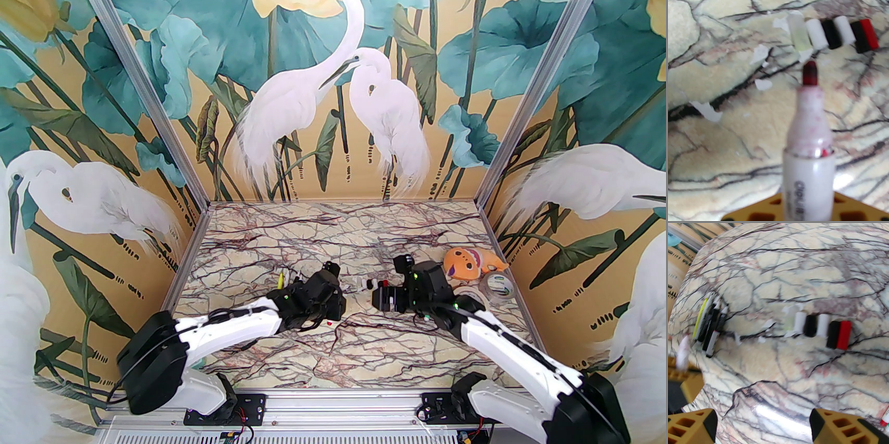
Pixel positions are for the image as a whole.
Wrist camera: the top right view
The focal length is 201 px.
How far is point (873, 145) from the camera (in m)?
0.215
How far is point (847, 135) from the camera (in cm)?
20.5
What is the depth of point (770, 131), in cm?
17.8
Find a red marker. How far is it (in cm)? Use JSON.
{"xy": [809, 161], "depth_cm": 4.8}
